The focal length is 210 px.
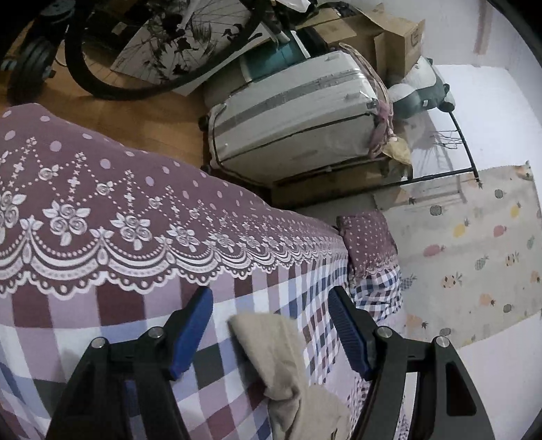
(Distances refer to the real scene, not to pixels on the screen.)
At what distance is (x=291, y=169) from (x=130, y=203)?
882 mm

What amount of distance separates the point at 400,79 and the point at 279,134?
0.755m

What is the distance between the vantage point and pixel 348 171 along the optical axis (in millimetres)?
1025

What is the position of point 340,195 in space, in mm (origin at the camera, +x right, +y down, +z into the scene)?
(376, -136, 1112)

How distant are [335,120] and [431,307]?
4.022ft

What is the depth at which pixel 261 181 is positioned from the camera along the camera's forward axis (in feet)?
3.457

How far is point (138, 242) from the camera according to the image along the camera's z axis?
0.098 m

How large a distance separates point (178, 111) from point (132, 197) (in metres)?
0.856

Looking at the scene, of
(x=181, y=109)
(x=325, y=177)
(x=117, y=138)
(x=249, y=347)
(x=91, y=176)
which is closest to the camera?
(x=91, y=176)

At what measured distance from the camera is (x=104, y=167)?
3.96 inches

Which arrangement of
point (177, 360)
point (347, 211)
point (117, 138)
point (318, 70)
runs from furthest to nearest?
1. point (347, 211)
2. point (318, 70)
3. point (117, 138)
4. point (177, 360)

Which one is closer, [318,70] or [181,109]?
[318,70]

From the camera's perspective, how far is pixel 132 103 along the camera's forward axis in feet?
1.846

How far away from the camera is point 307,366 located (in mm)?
218

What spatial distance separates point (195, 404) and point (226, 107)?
92.9 cm

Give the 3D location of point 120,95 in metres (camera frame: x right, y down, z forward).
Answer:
(-0.500, -0.433, 0.492)

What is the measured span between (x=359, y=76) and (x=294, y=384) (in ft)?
2.603

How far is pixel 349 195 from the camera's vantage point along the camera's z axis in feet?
3.677

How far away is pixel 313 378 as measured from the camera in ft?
0.755

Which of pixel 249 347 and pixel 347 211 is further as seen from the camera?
pixel 347 211

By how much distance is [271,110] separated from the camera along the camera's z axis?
2.268 ft

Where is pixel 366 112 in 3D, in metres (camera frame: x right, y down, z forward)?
(0.302, -0.346, 0.570)

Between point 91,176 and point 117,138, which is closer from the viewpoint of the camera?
point 91,176
